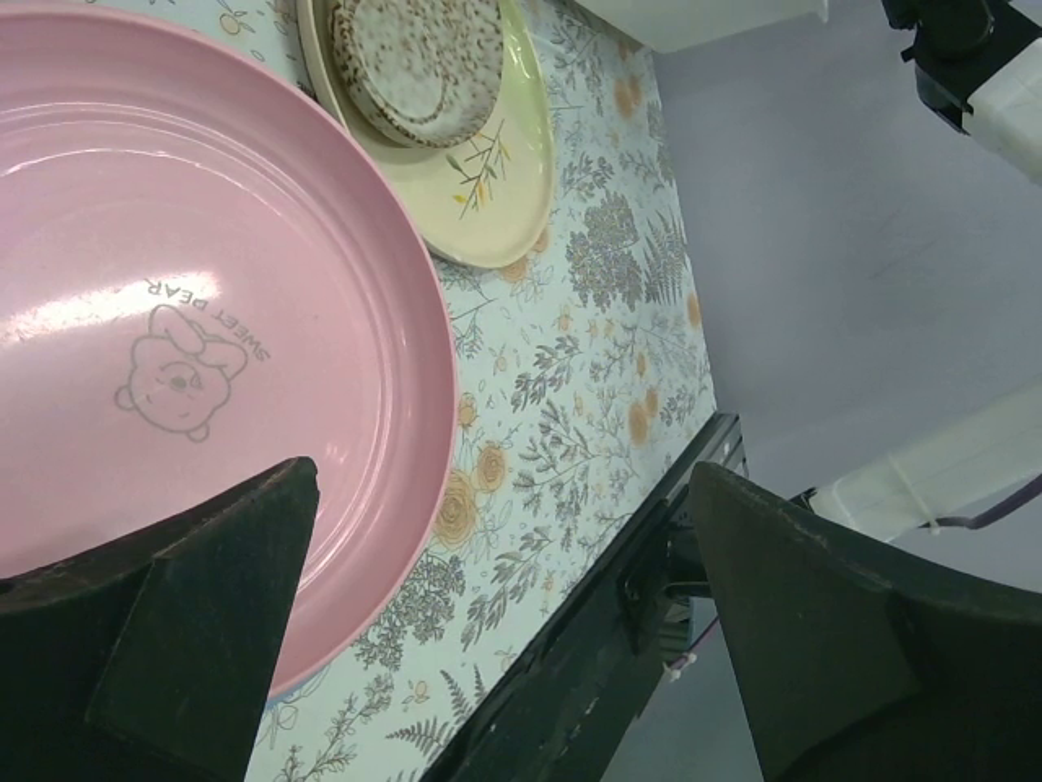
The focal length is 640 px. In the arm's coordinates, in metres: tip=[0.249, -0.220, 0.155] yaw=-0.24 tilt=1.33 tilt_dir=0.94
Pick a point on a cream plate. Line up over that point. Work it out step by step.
Cream plate: at (479, 196)
Going straight down, the gripper lands at: (178, 497)
Gap right in the image ~ 0.148 m
Gap up in the image ~ 0.186 m
Image right, in the arm's axes = (cos(yaw), sin(yaw)) = (cos(-0.24), sin(-0.24)) = (0.971, -0.238)
Image up, in the arm's axes = (-sin(yaw), cos(yaw)) = (0.238, 0.971)
Move = gap right * image right + gap up * image up = 0.148 * (0.971, -0.238) + 0.186 * (0.238, 0.971) = (0.188, 0.145) m
New position = tip + move = (0.249, -0.220) + (0.188, 0.145) = (0.437, -0.075) m
Distance to move = sqrt(0.188**2 + 0.145**2) = 0.237 m
Already lined up (within 0.02 m)? 0.237 >= 0.02, so no
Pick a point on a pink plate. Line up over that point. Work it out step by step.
Pink plate: at (222, 308)
Going straight down, the gripper lands at: (178, 497)
Gap right in the image ~ -0.011 m (as if seen from straight overhead; perspective puts the point's pixel right of the landing spot)
Gap up in the image ~ 0.059 m
Image right, in the arm's axes = (cos(yaw), sin(yaw)) = (cos(-0.24), sin(-0.24)) = (0.971, -0.238)
Image up, in the arm's axes = (-sin(yaw), cos(yaw)) = (0.238, 0.971)
Move = gap right * image right + gap up * image up = -0.011 * (0.971, -0.238) + 0.059 * (0.238, 0.971) = (0.003, 0.060) m
New position = tip + move = (0.249, -0.220) + (0.003, 0.060) = (0.252, -0.160) m
Distance to move = sqrt(0.003**2 + 0.060**2) = 0.060 m
Already lined up (within 0.02 m)? 0.060 >= 0.02, so no
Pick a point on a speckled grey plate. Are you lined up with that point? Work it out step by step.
Speckled grey plate: at (417, 61)
Going straight down, the gripper lands at: (178, 497)
Gap right in the image ~ 0.082 m
Gap up in the image ~ 0.228 m
Image right, in the arm's axes = (cos(yaw), sin(yaw)) = (cos(-0.24), sin(-0.24)) = (0.971, -0.238)
Image up, in the arm's axes = (-sin(yaw), cos(yaw)) = (0.238, 0.971)
Move = gap right * image right + gap up * image up = 0.082 * (0.971, -0.238) + 0.228 * (0.238, 0.971) = (0.134, 0.202) m
New position = tip + move = (0.249, -0.220) + (0.134, 0.202) = (0.383, -0.018) m
Distance to move = sqrt(0.134**2 + 0.202**2) = 0.242 m
Lined up (within 0.02 m)? 0.242 >= 0.02, so no
